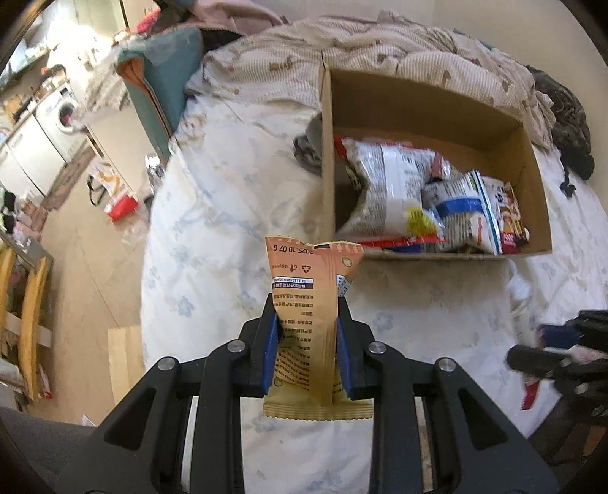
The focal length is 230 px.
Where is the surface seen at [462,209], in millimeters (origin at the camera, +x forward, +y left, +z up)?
(199, -161, 35)

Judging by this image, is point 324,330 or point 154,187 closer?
point 324,330

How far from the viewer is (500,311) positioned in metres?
0.206

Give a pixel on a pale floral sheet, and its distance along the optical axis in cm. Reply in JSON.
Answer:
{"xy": [213, 228], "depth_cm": 26.8}

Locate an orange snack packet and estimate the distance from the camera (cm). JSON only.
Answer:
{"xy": [310, 300], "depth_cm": 10.2}

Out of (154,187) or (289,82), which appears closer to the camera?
(289,82)

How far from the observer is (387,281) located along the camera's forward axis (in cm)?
23.4

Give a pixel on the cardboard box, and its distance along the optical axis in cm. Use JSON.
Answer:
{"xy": [429, 99], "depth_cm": 20.3}

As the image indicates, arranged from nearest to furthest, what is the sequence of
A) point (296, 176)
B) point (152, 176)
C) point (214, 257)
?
point (214, 257), point (296, 176), point (152, 176)

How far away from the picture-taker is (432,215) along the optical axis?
0.177 meters

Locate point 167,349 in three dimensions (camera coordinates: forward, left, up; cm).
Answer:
(19.8, 14.6, -11.1)

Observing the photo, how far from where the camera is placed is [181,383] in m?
0.059

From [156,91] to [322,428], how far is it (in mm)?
572

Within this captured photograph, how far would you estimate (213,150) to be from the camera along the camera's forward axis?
1.162ft

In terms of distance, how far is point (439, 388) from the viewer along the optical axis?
5.3 centimetres

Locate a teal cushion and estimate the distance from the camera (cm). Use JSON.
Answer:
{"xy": [167, 76], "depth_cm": 33.3}

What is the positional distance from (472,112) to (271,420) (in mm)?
402

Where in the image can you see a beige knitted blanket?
[380,46]

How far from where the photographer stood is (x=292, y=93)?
17.14 inches

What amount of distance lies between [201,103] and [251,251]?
425mm

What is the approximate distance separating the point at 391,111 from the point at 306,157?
13.4 centimetres

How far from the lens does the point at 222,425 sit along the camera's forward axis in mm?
43
